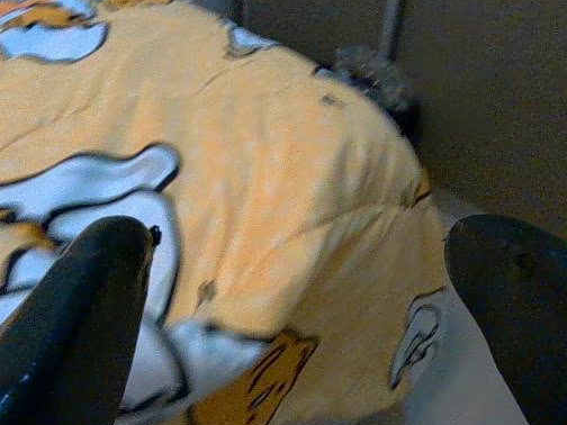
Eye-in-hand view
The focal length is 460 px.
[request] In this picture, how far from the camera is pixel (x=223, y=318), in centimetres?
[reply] 27.2
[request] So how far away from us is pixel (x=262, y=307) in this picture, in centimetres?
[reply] 28.8
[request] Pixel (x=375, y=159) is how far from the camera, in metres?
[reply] 0.386
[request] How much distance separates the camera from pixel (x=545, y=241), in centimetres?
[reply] 8.0
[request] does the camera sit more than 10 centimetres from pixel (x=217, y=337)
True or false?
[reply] True.
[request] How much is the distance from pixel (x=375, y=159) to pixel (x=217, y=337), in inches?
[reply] 8.1
